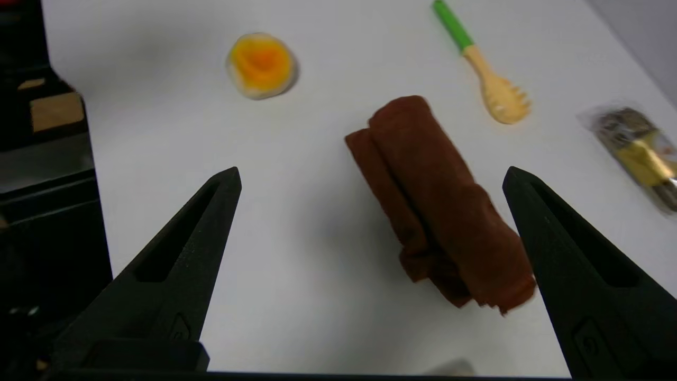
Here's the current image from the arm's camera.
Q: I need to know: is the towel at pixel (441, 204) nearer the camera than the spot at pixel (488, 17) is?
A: Yes.
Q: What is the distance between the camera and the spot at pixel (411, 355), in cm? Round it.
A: 28 cm.
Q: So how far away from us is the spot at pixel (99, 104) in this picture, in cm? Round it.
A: 32 cm.
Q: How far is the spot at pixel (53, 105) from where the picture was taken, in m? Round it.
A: 0.33 m.
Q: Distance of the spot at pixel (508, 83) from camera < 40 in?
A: Yes.
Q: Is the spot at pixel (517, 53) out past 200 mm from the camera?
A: Yes.
